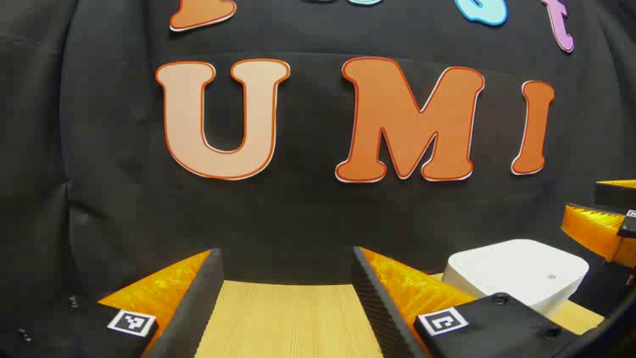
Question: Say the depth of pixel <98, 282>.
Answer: 21.0 inches.

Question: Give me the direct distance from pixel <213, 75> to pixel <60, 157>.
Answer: 18.5 inches.

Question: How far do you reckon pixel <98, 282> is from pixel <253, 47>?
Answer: 33.0 inches.

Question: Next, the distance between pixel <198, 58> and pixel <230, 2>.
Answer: 7.1 inches.

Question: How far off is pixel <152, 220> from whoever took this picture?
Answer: 23.1 inches.

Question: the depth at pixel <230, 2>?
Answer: 19.2 inches.

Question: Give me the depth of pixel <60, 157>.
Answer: 17.6 inches.

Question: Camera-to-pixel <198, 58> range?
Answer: 20.1 inches.

